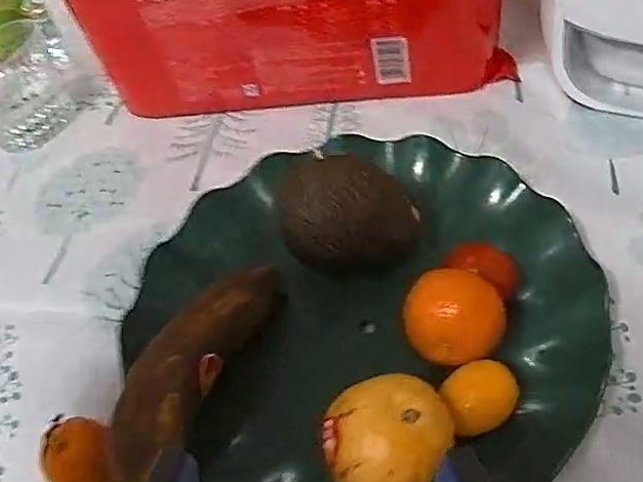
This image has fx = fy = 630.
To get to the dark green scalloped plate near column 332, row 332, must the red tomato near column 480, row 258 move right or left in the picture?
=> left
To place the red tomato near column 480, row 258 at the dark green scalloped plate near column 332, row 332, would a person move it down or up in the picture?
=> down
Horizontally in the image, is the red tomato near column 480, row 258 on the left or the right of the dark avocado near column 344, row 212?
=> right
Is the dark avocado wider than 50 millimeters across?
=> yep
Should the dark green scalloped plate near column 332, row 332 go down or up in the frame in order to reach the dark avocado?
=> up
